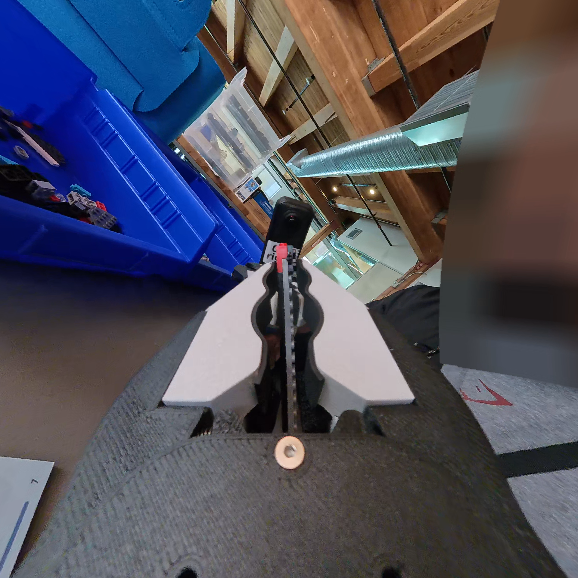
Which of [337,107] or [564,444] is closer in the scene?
[564,444]

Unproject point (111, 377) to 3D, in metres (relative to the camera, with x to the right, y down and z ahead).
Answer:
(-0.118, 0.059, 0.162)

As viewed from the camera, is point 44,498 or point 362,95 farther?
point 362,95

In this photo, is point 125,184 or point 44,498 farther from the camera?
point 125,184

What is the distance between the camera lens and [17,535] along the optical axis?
0.088 meters

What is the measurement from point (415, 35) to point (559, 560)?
375.2 centimetres

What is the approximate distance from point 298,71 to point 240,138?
4.578 metres

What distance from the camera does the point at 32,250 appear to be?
0.468 feet

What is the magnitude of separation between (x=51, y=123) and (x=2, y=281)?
0.298m

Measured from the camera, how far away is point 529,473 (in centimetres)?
20.5

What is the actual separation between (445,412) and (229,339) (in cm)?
6.5

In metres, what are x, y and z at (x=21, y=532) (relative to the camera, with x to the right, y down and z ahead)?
(-0.099, 0.090, 0.089)

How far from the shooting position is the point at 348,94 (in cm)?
326.0

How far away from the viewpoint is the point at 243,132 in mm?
1535

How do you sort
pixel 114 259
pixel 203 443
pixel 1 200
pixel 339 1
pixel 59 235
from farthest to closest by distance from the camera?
pixel 339 1 > pixel 114 259 > pixel 59 235 > pixel 1 200 > pixel 203 443

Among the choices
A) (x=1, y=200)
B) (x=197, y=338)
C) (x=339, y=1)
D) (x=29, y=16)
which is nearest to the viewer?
(x=197, y=338)

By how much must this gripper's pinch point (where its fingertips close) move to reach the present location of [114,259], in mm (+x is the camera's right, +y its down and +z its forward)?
(-138, -7, 39)

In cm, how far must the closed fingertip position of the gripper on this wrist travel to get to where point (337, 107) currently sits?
418.7

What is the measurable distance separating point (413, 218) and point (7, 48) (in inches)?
183.84

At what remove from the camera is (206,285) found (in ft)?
1.165

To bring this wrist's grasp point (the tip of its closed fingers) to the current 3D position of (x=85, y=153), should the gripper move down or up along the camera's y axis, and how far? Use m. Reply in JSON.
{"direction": "up", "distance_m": 0.153}

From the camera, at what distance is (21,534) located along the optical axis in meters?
0.089

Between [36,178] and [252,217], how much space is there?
142.9 cm

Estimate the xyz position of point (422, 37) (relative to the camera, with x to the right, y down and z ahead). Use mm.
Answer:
(1223, -2313, 2227)

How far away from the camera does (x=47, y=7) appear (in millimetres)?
322

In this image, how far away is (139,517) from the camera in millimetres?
42

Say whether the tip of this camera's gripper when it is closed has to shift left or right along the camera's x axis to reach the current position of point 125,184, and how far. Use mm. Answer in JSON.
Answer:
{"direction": "left", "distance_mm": 195}
